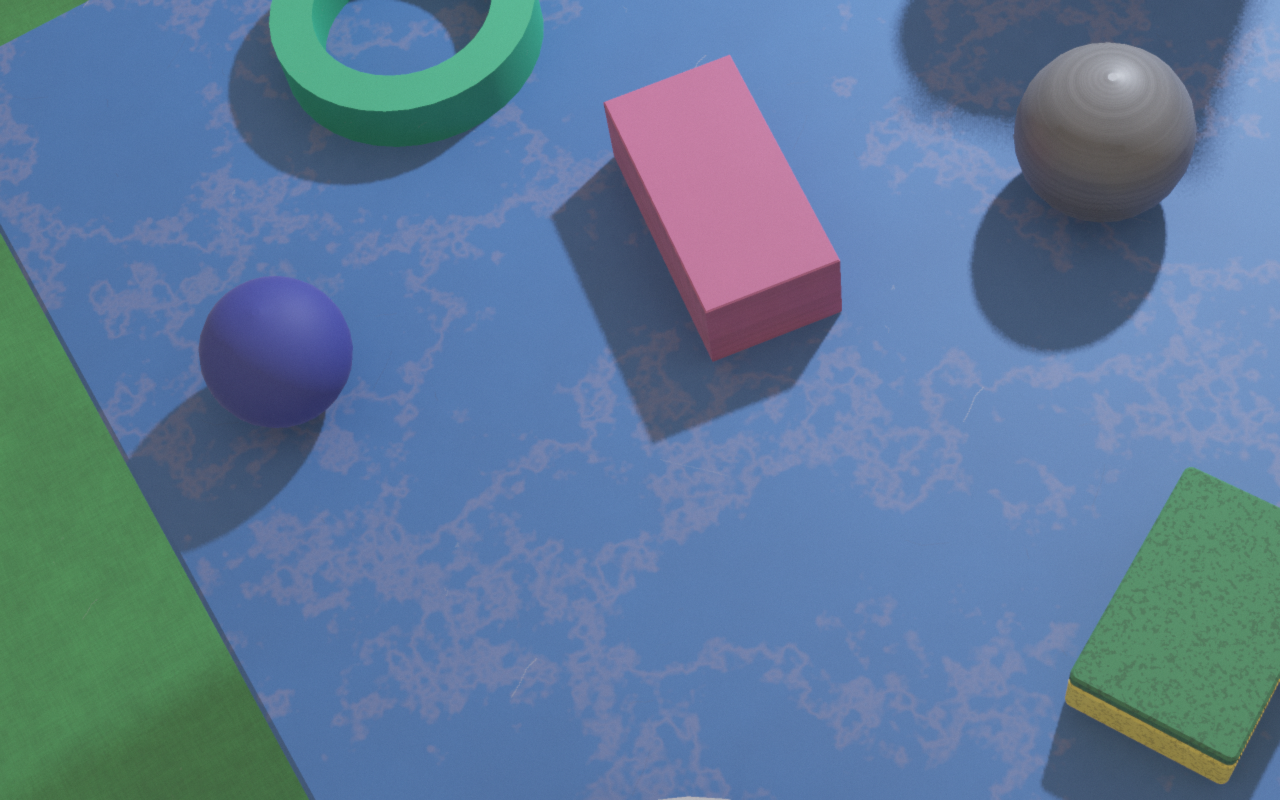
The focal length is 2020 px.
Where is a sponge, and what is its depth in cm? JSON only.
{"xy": [1191, 630], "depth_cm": 66.8}
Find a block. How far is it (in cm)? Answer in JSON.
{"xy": [724, 208], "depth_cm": 75.7}
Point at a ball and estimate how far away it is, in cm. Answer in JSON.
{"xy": [1104, 132], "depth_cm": 72.7}
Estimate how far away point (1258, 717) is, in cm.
65.2
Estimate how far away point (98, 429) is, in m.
1.649
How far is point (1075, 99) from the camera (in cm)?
73.1
